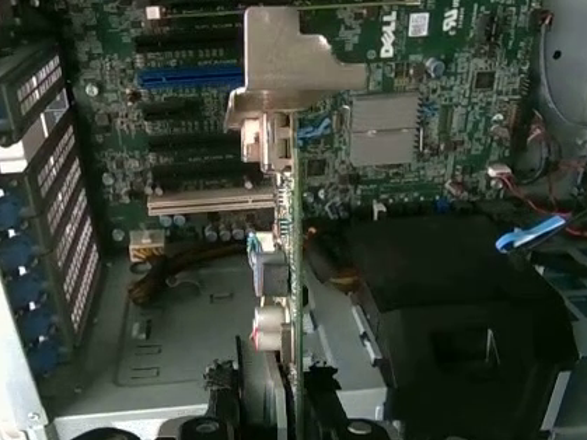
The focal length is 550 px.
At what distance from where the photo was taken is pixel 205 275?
358 millimetres

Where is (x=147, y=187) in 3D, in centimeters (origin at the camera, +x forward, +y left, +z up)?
(34.8, 9.4, 2.1)

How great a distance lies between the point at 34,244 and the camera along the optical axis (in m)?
0.248

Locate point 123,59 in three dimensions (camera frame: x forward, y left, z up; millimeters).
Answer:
(319, 100, 95)

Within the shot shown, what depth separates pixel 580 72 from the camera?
383 mm

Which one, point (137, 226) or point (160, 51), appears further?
point (137, 226)

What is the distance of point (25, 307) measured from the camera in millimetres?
256

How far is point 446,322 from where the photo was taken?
0.286 metres

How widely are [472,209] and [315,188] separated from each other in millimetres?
109

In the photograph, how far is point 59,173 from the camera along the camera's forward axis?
0.942 ft

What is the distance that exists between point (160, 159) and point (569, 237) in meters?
0.280

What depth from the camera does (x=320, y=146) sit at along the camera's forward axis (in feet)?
1.194

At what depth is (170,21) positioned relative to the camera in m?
0.312

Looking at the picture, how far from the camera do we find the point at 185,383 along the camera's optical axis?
0.273 m

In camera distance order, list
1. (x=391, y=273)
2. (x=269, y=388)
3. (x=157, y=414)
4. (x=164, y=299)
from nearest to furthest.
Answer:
(x=269, y=388) → (x=157, y=414) → (x=391, y=273) → (x=164, y=299)

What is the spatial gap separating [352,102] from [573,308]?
0.582 ft

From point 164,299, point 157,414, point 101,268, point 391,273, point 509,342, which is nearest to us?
point 157,414

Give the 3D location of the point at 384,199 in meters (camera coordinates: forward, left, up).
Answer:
(0.389, -0.062, 0.014)

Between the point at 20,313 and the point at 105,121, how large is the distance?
0.133 metres

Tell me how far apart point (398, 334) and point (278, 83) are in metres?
0.197

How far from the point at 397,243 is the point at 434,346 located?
0.261 feet

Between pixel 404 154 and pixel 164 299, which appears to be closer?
pixel 164 299

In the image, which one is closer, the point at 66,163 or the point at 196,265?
the point at 66,163
